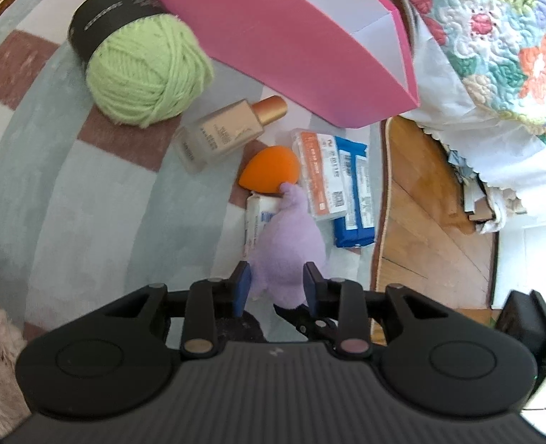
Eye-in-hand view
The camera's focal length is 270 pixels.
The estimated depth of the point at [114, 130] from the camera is 0.164 m.
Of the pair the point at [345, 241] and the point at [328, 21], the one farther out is the point at [345, 241].
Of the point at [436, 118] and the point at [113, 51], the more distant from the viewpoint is the point at [436, 118].
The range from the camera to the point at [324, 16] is 0.154 m.
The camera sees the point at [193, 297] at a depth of 0.087 m.
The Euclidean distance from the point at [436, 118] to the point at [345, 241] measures 0.346 m.
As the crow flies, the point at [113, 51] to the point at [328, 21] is 0.154 m.
